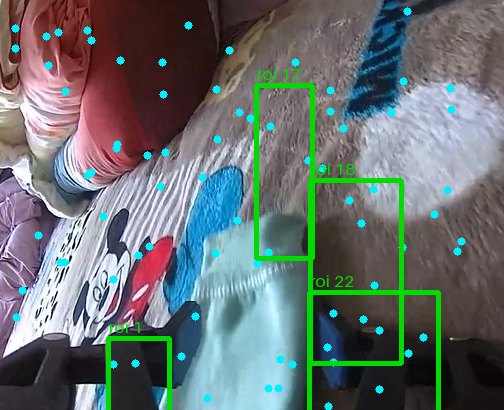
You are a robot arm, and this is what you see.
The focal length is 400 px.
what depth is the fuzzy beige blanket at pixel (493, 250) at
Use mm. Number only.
107
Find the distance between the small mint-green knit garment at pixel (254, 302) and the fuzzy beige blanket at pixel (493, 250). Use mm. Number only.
97
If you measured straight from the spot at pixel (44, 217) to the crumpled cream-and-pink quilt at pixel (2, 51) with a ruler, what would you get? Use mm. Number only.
901
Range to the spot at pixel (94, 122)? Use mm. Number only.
483
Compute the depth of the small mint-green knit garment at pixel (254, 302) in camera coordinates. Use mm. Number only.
163
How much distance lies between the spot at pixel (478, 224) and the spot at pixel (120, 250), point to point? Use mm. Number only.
392
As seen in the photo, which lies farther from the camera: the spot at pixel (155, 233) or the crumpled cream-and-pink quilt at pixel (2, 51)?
crumpled cream-and-pink quilt at pixel (2, 51)
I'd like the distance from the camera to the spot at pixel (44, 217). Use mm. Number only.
1252
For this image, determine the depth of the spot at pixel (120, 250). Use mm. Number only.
434
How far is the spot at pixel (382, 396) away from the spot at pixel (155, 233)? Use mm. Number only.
325
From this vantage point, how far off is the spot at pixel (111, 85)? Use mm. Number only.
452
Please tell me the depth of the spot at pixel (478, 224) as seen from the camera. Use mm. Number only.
115
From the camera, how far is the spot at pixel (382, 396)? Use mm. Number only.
68
